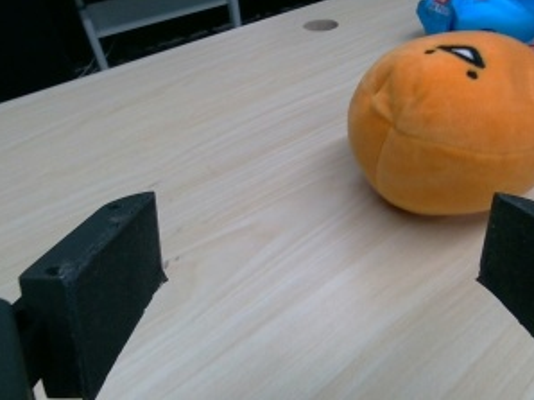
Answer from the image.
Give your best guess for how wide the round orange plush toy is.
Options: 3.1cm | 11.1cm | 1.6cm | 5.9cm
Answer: 11.1cm
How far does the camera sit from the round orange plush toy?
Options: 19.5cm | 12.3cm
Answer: 19.5cm
